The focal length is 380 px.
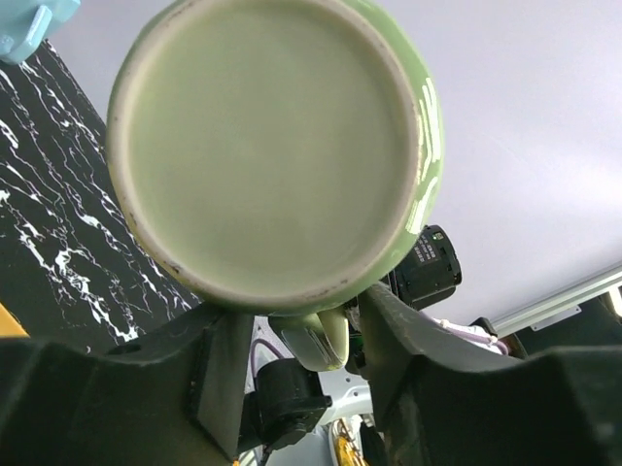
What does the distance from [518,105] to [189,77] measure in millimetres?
691

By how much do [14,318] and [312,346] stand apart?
0.290m

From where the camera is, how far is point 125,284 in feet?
1.500

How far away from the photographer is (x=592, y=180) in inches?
26.93

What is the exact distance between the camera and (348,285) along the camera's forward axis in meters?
0.102

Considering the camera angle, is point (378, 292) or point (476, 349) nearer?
point (476, 349)

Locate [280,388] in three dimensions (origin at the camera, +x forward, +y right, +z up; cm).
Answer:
(42.6, -3.6, -17.2)

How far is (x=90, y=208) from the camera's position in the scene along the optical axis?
1.522ft

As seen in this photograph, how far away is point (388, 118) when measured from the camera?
10.0 centimetres

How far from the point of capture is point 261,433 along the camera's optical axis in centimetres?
42.6

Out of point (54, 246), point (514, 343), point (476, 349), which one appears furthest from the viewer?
point (514, 343)

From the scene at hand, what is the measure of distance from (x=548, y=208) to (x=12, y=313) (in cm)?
80.2

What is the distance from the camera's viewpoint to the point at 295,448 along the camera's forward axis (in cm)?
65.2

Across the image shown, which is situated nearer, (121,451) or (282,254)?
(121,451)

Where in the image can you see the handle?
[316,335]

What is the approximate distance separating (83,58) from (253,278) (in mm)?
705

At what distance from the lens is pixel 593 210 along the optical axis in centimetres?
70.3

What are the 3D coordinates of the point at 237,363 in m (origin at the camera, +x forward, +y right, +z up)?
(0.112, -0.022, -0.038)
